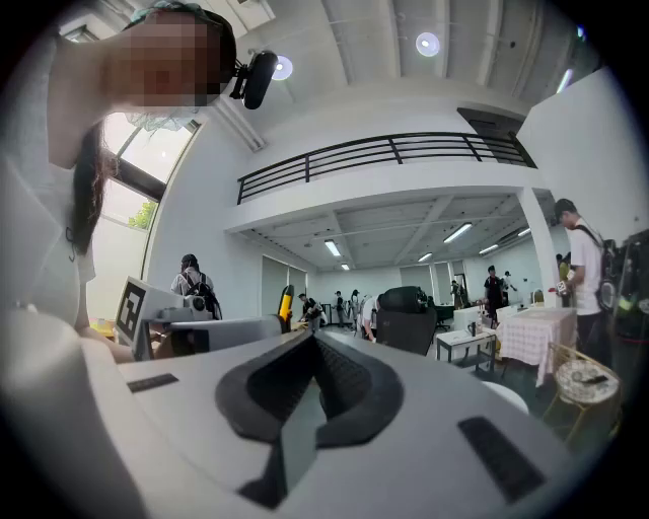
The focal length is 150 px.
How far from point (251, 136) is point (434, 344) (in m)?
6.033

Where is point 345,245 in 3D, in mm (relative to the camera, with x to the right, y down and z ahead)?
(630, -328, 3893)

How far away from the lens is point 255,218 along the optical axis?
226.9 cm

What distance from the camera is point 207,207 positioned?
207.3 centimetres

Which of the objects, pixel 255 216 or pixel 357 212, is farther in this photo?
pixel 357 212

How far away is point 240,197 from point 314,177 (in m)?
1.509

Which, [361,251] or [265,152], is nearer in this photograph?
[265,152]

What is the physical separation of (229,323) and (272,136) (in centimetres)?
406.4

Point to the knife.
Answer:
[286, 301]

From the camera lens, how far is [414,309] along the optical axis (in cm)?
81.9

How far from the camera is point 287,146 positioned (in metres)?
2.695

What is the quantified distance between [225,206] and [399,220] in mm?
3356

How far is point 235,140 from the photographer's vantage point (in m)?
2.595

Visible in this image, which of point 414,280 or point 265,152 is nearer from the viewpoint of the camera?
point 265,152

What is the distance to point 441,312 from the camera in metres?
3.642

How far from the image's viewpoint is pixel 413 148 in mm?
1954

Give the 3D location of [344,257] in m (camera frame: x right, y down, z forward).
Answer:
(0.707, -0.017, 4.567)

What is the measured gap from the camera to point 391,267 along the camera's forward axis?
15.310 feet
